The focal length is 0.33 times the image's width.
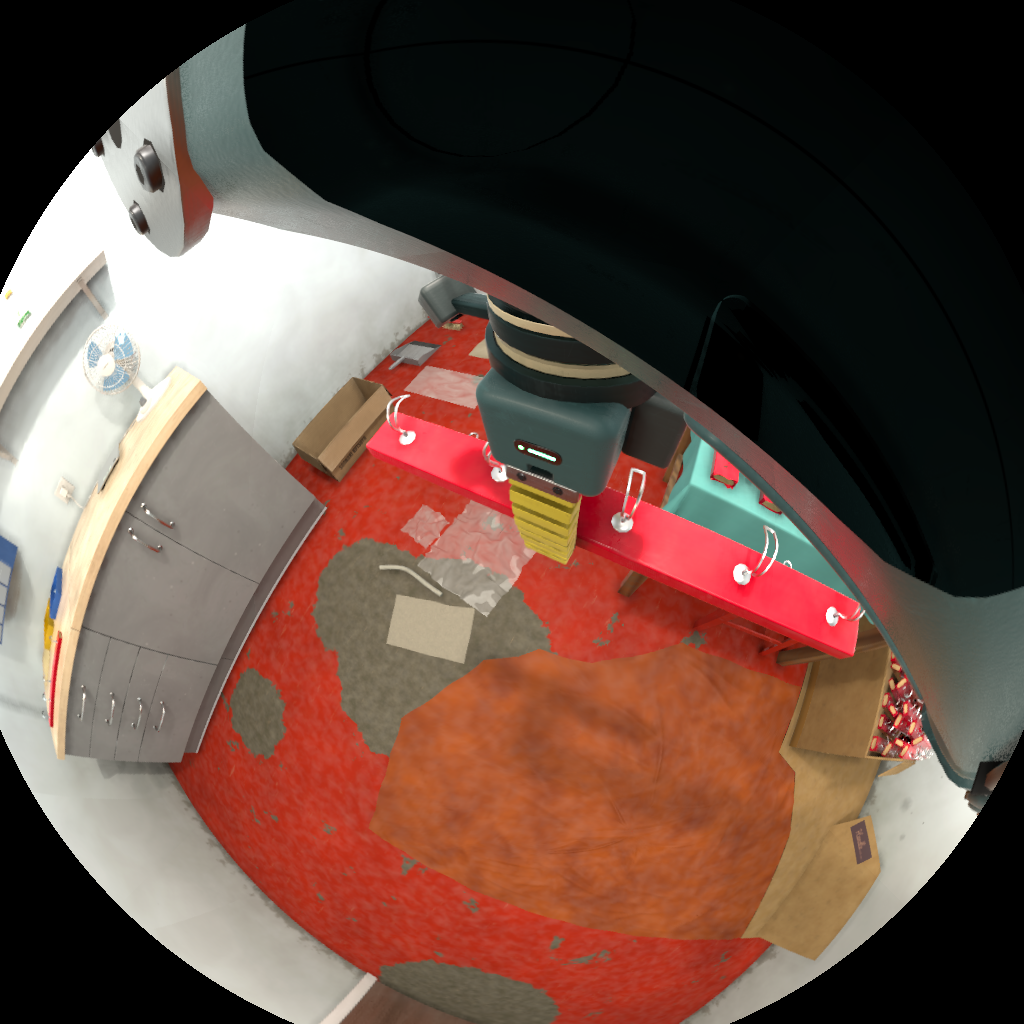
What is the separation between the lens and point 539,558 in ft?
3.879

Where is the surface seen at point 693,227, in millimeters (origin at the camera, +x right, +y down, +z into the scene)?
(29, -45, 34)

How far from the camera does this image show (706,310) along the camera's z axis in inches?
1.53

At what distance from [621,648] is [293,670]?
1.275 metres

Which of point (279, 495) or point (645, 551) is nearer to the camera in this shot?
point (645, 551)

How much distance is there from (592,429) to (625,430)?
0.095 ft

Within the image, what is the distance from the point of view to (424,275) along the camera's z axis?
1785 mm

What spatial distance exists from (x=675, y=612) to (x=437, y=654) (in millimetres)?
834

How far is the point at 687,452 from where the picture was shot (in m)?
0.575

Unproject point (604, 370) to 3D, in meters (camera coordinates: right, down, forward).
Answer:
(0.027, -0.041, 0.089)

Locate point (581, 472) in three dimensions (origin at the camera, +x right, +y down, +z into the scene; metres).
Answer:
(0.025, -0.014, 0.116)

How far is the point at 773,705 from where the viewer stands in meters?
0.801

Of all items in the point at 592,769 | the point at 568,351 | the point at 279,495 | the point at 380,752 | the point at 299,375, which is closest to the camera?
the point at 568,351

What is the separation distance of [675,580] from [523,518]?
108 mm

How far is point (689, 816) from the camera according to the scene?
677 mm

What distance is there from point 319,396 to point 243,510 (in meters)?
0.918

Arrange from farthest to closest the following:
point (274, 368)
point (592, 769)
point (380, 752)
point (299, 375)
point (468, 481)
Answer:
point (299, 375) → point (274, 368) → point (380, 752) → point (592, 769) → point (468, 481)

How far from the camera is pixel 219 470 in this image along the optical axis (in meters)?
0.795

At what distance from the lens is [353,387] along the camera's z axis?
155.3cm

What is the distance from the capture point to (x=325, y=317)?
1.366 meters

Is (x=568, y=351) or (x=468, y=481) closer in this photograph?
(x=568, y=351)

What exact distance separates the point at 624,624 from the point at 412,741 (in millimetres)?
830
